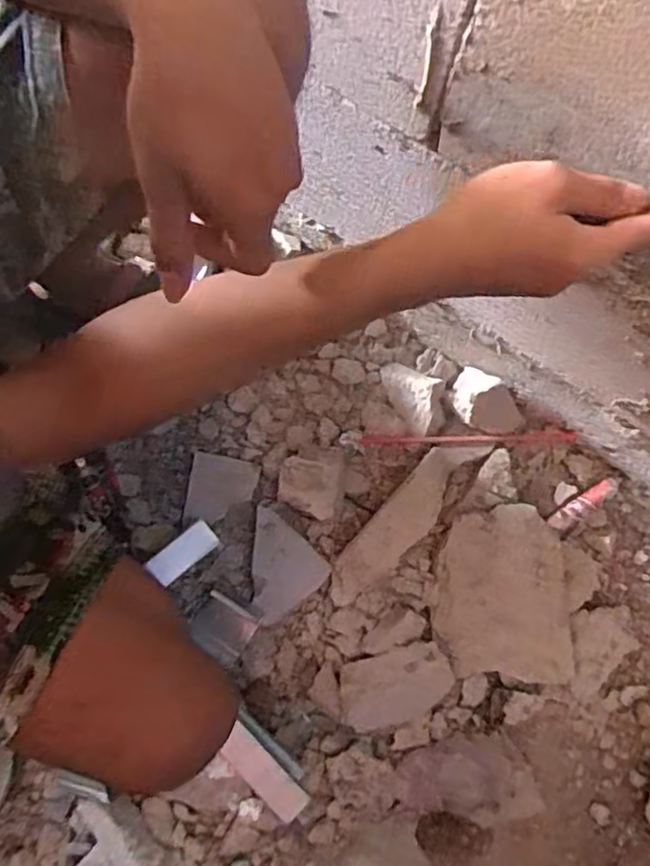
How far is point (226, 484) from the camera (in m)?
0.757
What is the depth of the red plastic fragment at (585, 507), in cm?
78.9
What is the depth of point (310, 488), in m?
0.719
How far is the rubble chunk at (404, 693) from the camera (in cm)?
70.8
